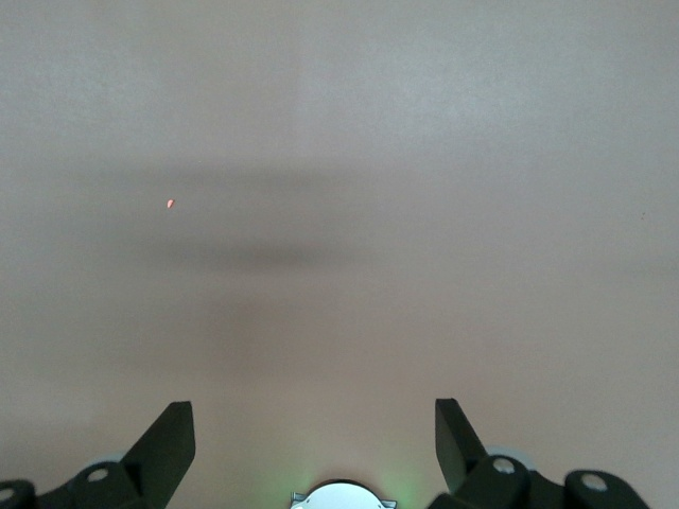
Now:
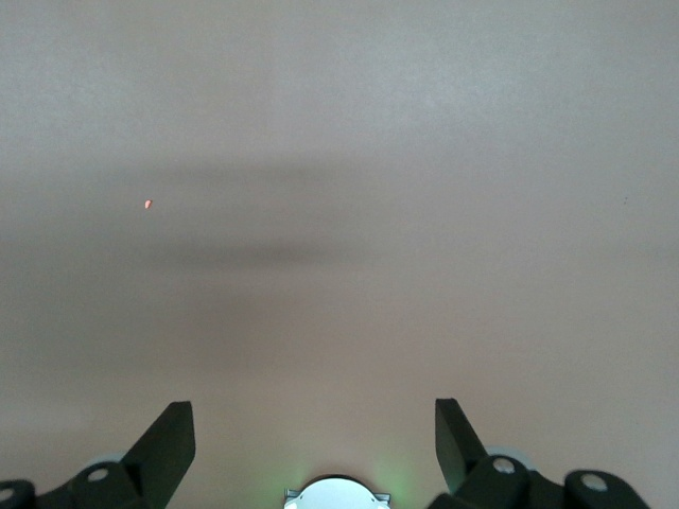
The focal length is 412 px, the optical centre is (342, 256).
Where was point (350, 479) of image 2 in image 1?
[357, 485]
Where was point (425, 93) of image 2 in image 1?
[449, 104]
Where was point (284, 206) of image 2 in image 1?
[305, 210]
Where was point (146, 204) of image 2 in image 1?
[169, 203]
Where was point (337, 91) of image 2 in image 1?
[363, 99]
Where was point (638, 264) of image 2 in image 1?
[653, 279]
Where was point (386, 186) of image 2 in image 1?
[407, 193]
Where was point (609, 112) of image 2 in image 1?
[630, 129]
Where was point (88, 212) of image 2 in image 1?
[111, 209]
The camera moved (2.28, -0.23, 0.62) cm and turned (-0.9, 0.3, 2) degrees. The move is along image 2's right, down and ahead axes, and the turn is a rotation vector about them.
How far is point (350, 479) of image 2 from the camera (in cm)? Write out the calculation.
In image 1: (357, 485)
Lens distortion: small
Corrected for the turn = (357, 485) rotated by (0.9, -0.3, -2) degrees = (363, 476)
Parallax in x = 363 - 350 = 13 px
Pixels from centre = 363 - 342 = 21 px
Depth = (focal length * move right - pixels from centre * move ahead) / parallax = (412 * 2.28 - 21 * 0.62) / 13 = (939.36 - 13.02) / 13 = 926.34 / 13 = 71.3 cm
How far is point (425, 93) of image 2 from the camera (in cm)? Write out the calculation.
In image 1: (449, 104)
Lens distortion: small
Corrected for the turn = (449, 104) rotated by (0.9, -0.3, -2) degrees = (442, 93)
Parallax in x = 442 - 425 = 17 px
Pixels from centre = 442 - 342 = 100 px
Depth = (focal length * move right - pixels from centre * move ahead) / parallax = (412 * 2.28 - 100 * 0.62) / 17 = (939.36 - 62) / 17 = 877.36 / 17 = 51.6 cm
